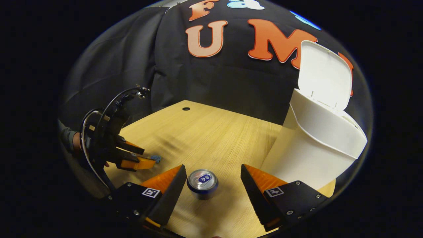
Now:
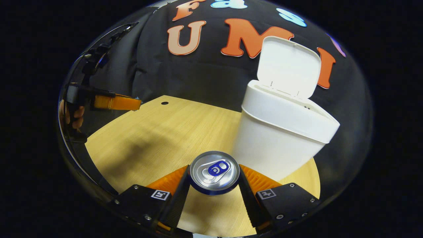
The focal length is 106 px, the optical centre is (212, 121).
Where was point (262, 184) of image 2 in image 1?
on the gripper
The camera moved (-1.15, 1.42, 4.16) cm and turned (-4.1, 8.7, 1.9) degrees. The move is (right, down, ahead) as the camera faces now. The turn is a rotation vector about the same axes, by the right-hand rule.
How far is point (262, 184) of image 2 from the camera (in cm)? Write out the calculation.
Match in image 1: it moves with the camera, so can't triangulate
Depth by eye: about 8.4 cm
